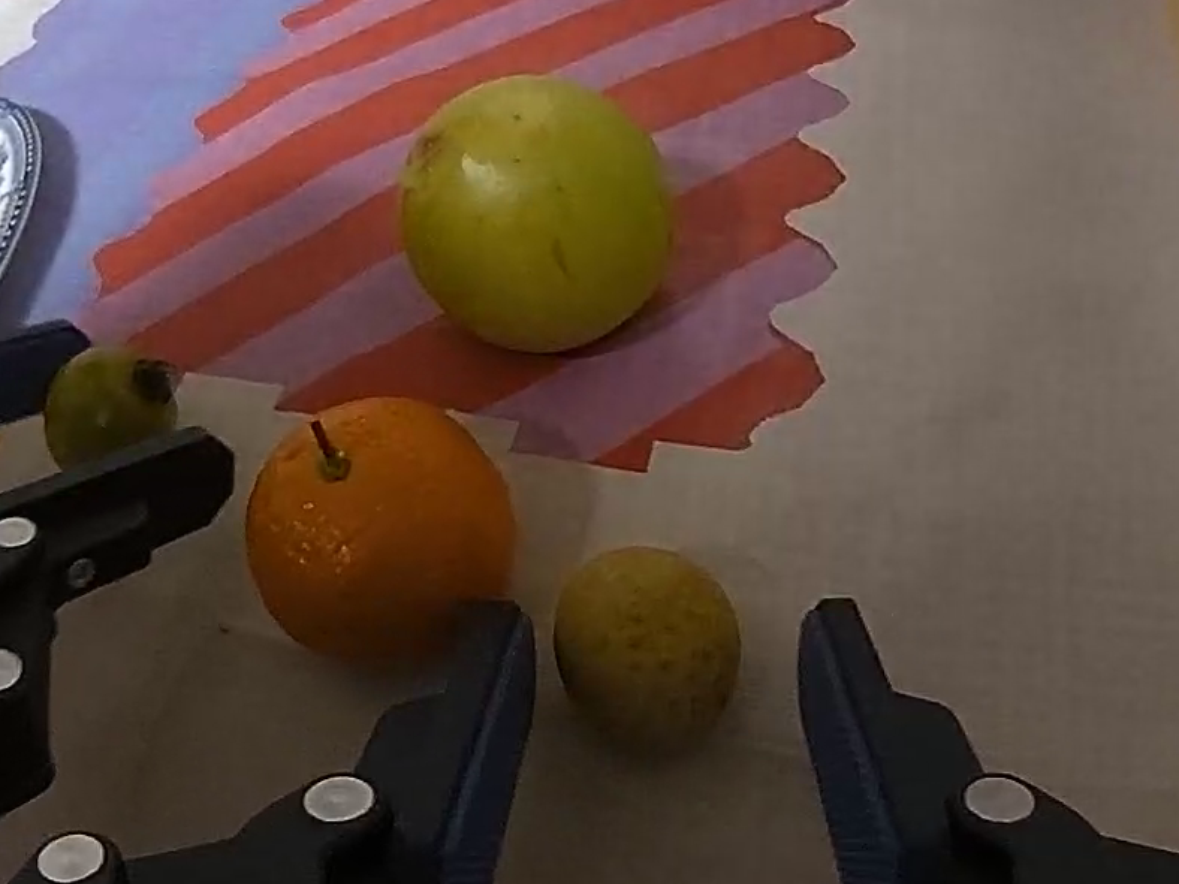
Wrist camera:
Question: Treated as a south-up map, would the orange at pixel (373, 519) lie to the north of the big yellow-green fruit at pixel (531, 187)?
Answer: Yes.

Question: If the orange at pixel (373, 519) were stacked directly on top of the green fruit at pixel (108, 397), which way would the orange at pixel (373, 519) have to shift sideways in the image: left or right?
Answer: Left.

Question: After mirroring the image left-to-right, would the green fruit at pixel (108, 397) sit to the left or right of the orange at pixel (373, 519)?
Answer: Right.

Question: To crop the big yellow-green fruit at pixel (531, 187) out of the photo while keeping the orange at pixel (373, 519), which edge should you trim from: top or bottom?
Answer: Top.

